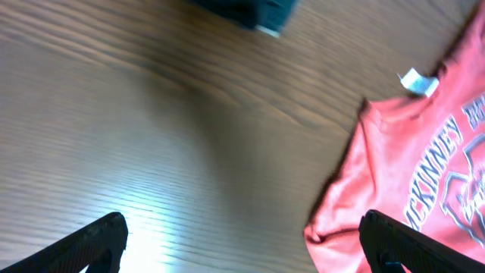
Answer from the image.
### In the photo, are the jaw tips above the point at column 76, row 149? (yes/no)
No

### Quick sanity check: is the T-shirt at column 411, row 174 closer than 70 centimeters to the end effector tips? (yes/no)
Yes

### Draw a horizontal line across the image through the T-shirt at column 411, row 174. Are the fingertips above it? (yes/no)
No

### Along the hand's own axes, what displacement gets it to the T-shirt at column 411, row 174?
Right by 23.8 centimeters; down by 12.8 centimeters; forward by 21.8 centimeters

